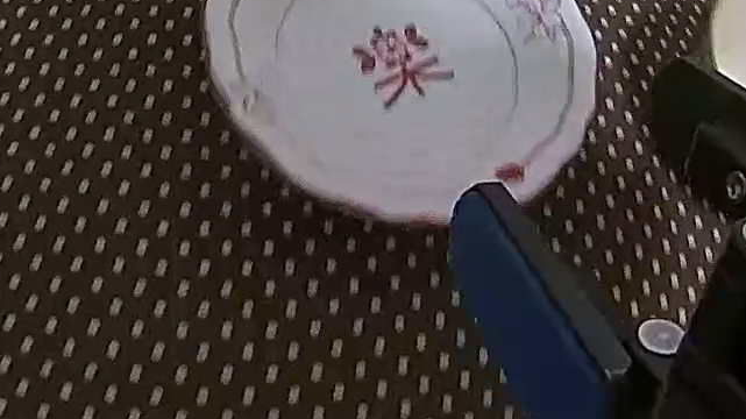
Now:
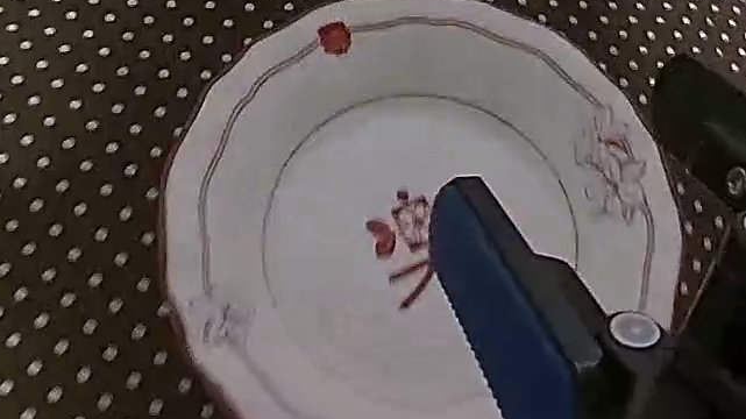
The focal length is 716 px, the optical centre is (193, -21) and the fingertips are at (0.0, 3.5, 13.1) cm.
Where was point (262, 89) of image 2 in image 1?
out of view
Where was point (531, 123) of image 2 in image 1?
out of view
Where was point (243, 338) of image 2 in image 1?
[272, 110]
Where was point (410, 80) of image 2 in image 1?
out of view
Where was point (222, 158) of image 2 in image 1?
out of view
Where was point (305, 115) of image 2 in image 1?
out of view
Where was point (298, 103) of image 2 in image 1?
out of view
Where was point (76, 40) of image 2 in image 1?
out of view
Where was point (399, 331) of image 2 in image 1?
[386, 122]
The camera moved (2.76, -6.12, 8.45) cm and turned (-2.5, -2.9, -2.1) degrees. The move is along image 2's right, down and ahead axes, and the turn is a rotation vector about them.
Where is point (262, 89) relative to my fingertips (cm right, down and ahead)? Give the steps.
Match in image 1: out of view, so can't triangulate
Estimated depth ≈ 23.5 cm
Right of the camera = (x − centre x) × depth / focal length = (262 − 193) × 23.5 / 716 = 2.3 cm
Down from the camera = (y − centre y) × depth / focal length = (89 − (-21)) × 23.5 / 716 = 3.6 cm
Offset = (right, down, depth) − fingertips = (2.3, 3.6, 23.5) − (0.0, 3.5, 13.1) = (2.3, 0.1, 10.4) cm
Between the fingers? no
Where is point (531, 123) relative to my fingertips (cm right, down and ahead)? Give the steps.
Match in image 1: out of view, so can't triangulate
Estimated depth ≈ 23.6 cm
Right of the camera ≈ 12.3 cm
Down from the camera ≈ 5.2 cm
Offset = (right, down, depth) − fingertips = (12.3, 5.2, 23.6) − (0.0, 3.5, 13.1) = (12.3, 1.7, 10.5) cm
Between the fingers? no
